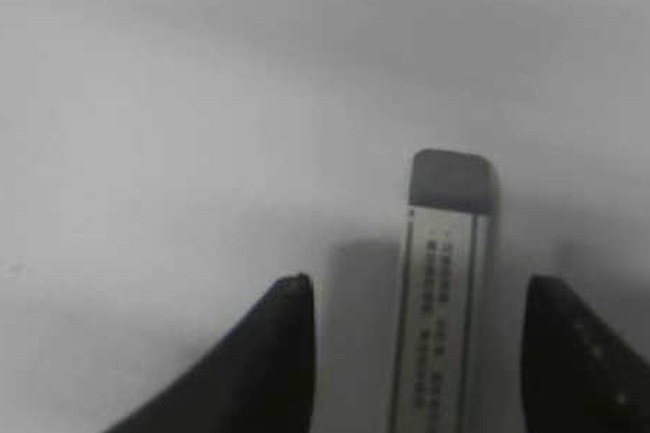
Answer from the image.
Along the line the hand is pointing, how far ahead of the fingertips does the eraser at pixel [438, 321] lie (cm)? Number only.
0.6
